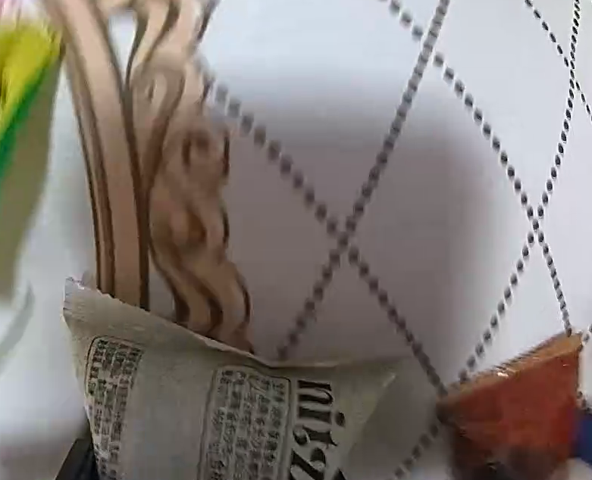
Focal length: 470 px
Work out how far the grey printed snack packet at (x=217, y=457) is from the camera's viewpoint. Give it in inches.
3.6 in.
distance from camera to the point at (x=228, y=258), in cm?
9.7 cm.
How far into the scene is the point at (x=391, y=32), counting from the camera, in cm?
10.6 cm.
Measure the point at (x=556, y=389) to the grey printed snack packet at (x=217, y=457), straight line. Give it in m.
0.105 m.
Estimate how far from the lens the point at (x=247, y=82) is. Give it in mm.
97 mm.
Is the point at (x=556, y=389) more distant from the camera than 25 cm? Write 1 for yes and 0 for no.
0
